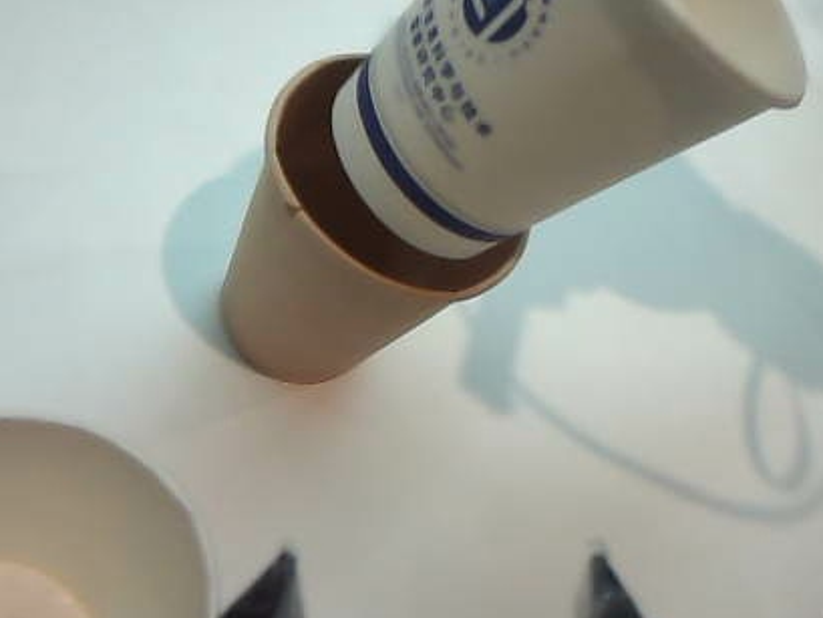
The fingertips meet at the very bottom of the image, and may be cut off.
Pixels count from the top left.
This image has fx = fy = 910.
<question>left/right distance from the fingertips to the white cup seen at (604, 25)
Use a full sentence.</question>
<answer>Seen from the wrist camera, the white cup seen at (604, 25) is offset from the fingertips by 0.8 inches right.</answer>
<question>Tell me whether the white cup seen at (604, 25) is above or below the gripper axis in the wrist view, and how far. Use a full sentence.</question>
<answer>Viewed through the wrist-mounted camera, the white cup seen at (604, 25) is displaced vertically from the gripper's boresight by 1.3 inches up.</answer>
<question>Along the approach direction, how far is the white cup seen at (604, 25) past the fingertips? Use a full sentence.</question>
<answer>The forward distance from the fingertips along the tool axis to the white cup seen at (604, 25) is 3.5 inches.</answer>
